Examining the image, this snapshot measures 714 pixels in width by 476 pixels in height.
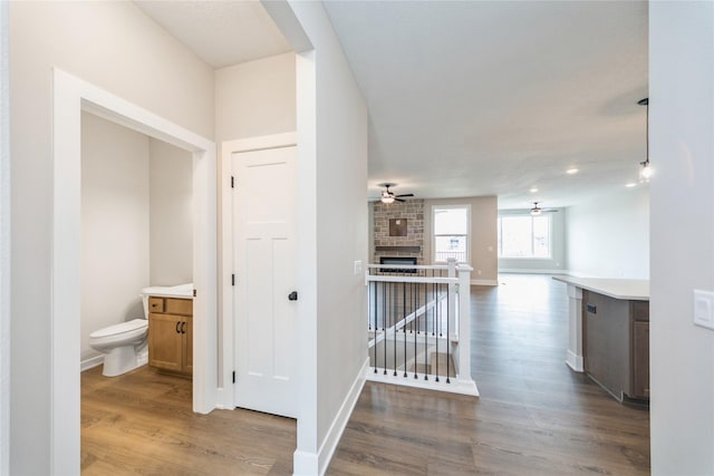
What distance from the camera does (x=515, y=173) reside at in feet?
16.8

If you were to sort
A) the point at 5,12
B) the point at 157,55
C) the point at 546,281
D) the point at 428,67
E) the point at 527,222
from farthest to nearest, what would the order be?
the point at 527,222
the point at 546,281
the point at 428,67
the point at 157,55
the point at 5,12

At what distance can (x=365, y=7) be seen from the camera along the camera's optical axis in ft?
4.90

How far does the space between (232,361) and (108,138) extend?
2835 millimetres

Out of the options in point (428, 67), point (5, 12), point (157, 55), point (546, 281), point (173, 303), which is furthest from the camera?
point (546, 281)

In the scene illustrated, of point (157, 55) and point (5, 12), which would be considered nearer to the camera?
point (5, 12)

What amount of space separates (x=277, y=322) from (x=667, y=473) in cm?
203

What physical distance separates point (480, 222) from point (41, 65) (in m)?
8.46

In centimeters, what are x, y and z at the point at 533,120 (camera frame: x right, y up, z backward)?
(192, 127, -288)

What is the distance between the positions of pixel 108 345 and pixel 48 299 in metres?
1.78

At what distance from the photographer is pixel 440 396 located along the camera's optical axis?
7.24ft

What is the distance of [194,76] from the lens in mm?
1929

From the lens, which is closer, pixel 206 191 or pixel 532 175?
pixel 206 191

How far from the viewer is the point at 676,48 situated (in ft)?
3.21

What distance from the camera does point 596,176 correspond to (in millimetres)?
5418

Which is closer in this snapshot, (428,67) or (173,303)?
(428,67)

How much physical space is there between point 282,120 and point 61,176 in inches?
47.7

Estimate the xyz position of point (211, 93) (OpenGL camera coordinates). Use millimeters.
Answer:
(-1139, 1134, -2070)

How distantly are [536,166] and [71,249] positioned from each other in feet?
19.0

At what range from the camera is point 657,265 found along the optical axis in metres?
1.07

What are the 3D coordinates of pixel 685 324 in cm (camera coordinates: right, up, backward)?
(119, -31, -96)

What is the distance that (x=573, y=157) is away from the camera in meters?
4.15

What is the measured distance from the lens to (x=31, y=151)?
1.08m
